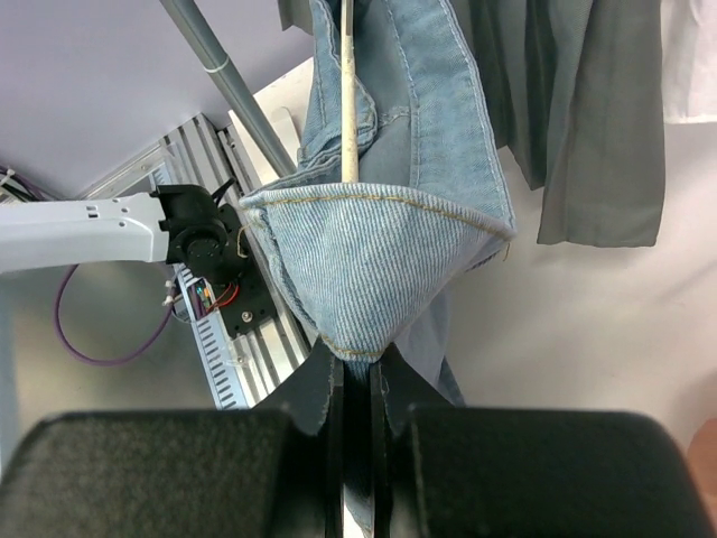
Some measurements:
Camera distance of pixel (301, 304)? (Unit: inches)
4.8 in, roughly.
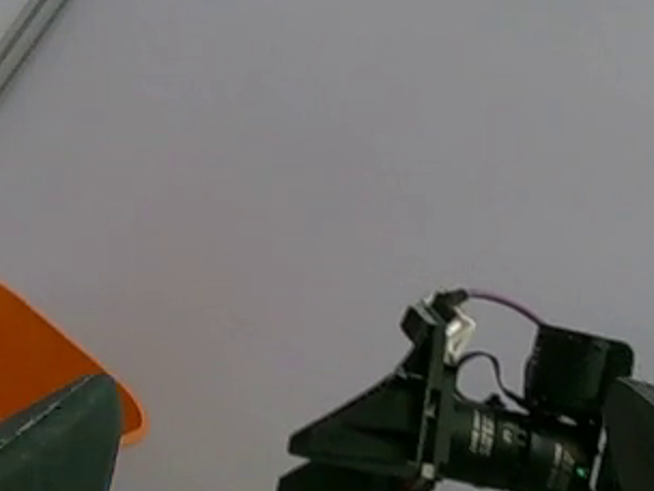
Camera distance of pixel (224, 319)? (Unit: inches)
38.3 in, roughly.
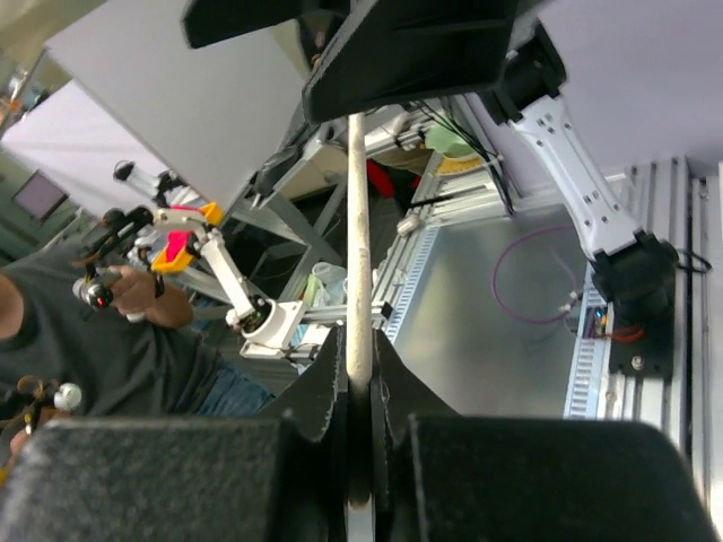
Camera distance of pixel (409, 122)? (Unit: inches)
57.7 in, roughly.
